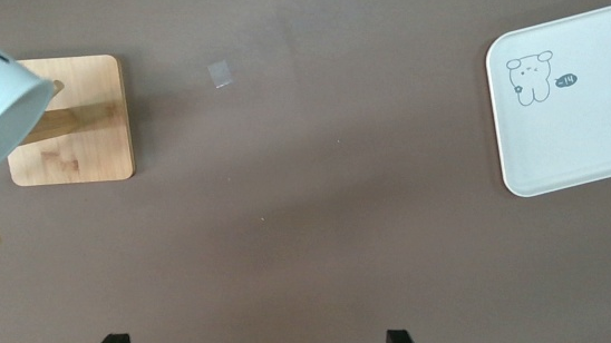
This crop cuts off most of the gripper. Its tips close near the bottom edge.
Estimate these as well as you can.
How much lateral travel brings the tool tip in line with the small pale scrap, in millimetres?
That's 78 millimetres to the left.
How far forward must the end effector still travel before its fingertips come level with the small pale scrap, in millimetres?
The small pale scrap: 401 millimetres.
